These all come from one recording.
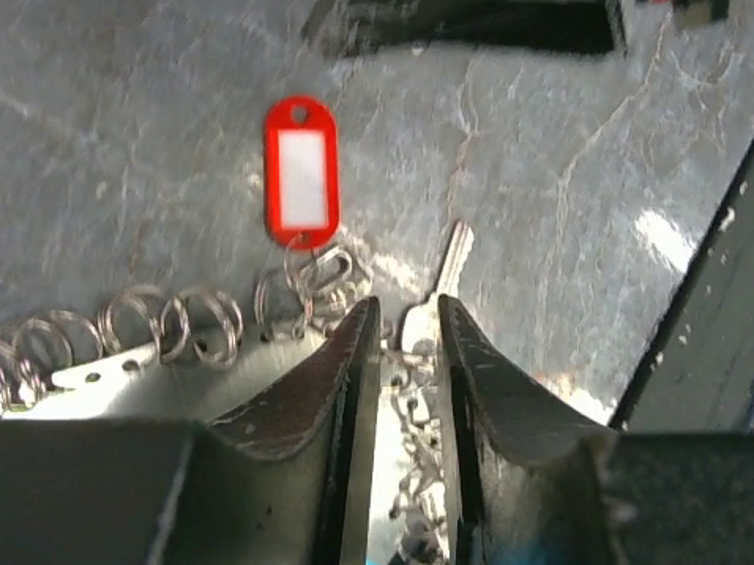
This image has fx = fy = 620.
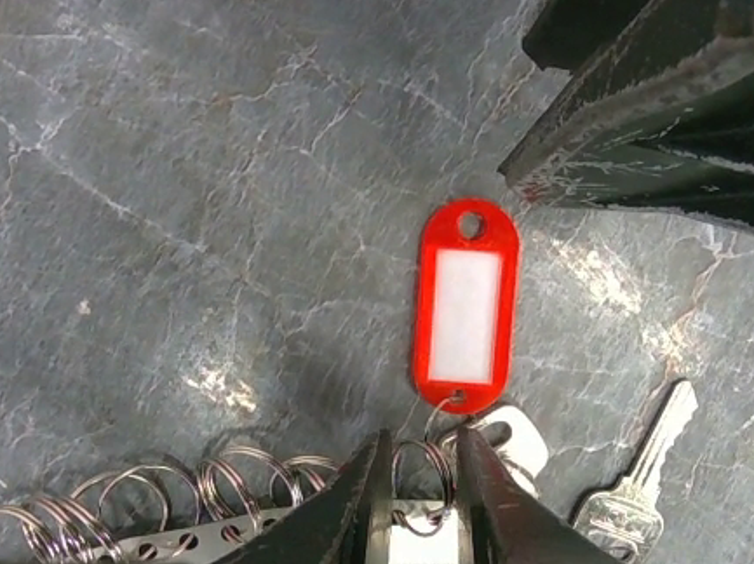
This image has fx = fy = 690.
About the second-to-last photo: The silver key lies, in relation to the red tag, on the right side of it in the image.
